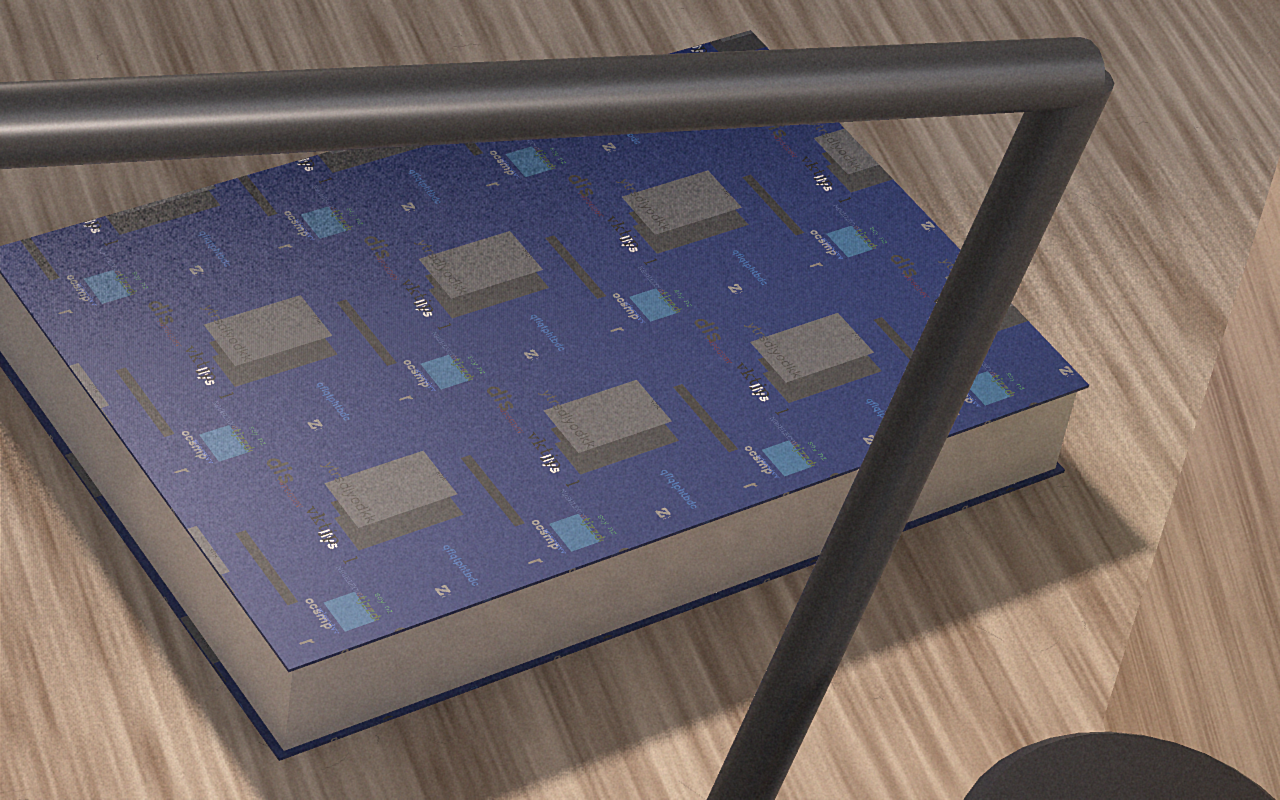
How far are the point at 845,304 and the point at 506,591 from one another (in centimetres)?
13.7

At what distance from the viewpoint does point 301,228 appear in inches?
38.66

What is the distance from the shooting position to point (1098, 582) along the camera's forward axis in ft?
3.19

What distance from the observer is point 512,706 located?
3.004ft

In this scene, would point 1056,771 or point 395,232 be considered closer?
point 1056,771

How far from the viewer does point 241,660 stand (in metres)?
0.90

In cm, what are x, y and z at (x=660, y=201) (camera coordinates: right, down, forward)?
(0.5, -5.0, 100.8)

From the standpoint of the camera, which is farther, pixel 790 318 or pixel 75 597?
pixel 790 318

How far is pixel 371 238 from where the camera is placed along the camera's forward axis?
3.224 ft

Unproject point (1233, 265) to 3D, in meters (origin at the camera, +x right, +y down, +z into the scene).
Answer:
(0.159, -0.036, 1.068)

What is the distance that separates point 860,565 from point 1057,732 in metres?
0.23

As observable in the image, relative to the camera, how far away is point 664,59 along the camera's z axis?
61.1 centimetres

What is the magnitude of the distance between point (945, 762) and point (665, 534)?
8.3 centimetres

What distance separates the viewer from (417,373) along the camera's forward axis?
94.9 cm

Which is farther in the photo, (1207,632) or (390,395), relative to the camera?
(390,395)

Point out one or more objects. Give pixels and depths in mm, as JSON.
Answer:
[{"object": "book", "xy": [496, 396], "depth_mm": 947}]

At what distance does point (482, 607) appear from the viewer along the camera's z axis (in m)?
0.90

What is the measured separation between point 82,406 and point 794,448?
0.554ft
